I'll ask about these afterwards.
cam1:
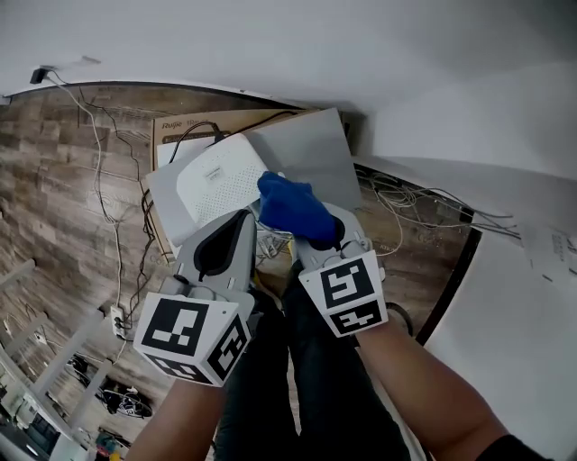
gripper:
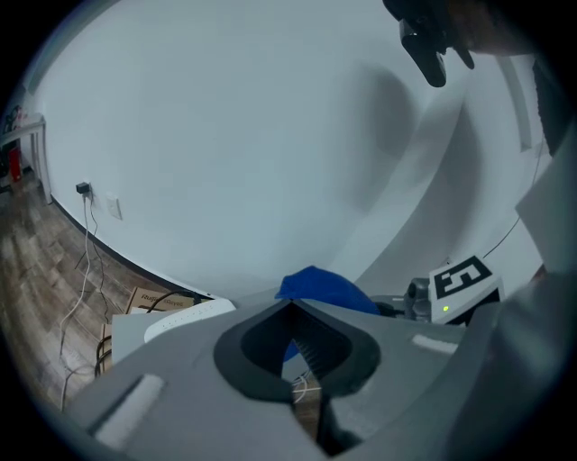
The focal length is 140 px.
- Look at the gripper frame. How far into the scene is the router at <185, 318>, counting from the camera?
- About 17.7 centimeters.
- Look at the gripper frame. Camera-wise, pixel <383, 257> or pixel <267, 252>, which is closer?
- Pixel <383, 257>.
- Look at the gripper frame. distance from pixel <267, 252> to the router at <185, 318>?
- About 25.5 centimeters.
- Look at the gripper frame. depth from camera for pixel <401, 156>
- About 24.9 centimeters.
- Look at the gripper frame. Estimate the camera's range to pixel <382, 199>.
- About 29.1 centimeters.
